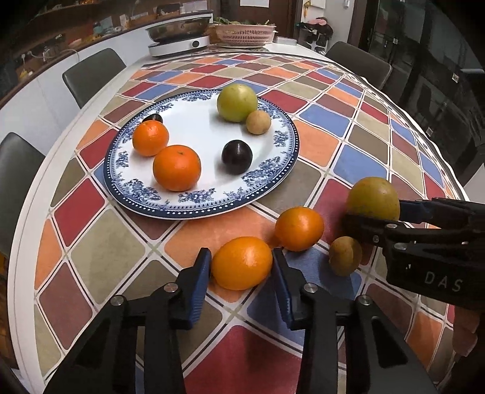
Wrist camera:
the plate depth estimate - 13.4 cm
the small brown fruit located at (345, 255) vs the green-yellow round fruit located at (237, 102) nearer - The small brown fruit
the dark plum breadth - 2.7 cm
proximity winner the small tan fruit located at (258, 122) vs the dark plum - The dark plum
